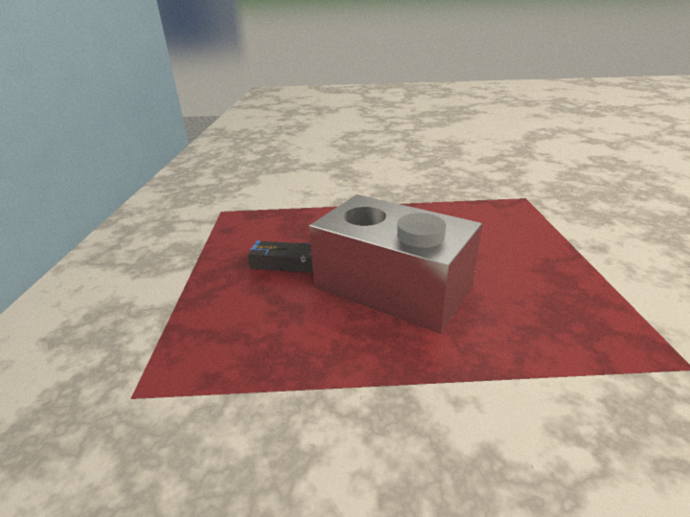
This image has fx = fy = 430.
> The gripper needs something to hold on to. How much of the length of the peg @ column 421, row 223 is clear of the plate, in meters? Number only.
0.009
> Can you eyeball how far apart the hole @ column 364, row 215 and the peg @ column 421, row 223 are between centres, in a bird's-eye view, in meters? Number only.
0.050
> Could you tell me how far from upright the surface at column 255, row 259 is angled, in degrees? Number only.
1
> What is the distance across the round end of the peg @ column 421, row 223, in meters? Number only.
0.033
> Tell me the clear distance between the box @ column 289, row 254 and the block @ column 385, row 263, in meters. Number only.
0.007
